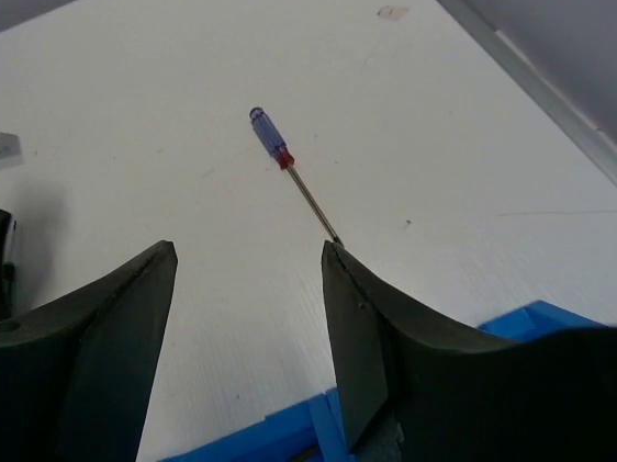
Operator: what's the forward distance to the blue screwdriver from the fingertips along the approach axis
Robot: 25.0 centimetres
